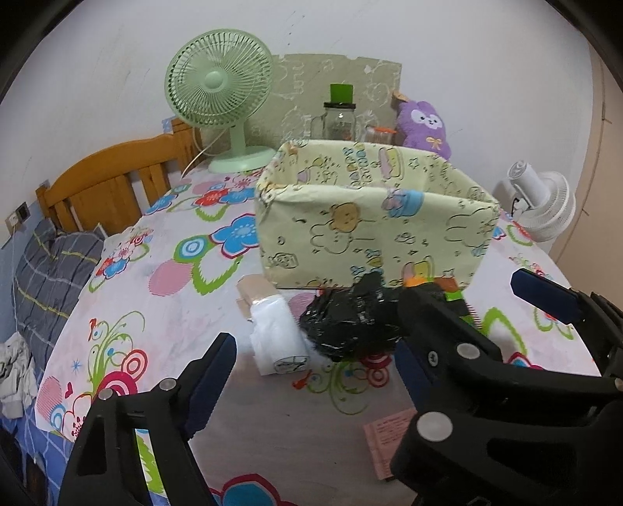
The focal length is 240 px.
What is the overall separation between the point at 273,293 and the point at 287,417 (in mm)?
95

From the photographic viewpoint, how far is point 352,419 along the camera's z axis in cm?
13.0

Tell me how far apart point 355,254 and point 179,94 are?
446mm

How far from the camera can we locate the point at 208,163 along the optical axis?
0.537 metres

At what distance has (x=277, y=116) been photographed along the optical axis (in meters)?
0.540

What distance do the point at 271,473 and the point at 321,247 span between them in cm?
15.7

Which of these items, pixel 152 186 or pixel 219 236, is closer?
pixel 219 236

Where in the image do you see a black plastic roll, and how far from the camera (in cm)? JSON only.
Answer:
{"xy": [351, 323], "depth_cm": 14.1}

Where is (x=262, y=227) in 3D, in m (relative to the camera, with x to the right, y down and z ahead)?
(-0.036, -0.031, 0.162)

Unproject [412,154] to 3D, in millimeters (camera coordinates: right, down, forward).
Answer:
(122, -146, 254)

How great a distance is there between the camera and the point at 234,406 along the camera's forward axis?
0.442 feet

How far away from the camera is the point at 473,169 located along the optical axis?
0.632 meters

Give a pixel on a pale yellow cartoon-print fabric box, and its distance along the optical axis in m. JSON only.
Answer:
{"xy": [374, 218], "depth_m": 0.155}

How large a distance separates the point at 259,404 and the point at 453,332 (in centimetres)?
12.6

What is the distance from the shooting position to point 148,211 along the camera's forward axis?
1.146 ft

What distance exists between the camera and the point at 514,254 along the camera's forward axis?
25.8 cm

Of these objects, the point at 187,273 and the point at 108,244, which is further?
the point at 108,244

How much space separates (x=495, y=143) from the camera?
555 millimetres

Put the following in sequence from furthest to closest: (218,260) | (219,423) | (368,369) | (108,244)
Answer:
(108,244) → (218,260) → (368,369) → (219,423)
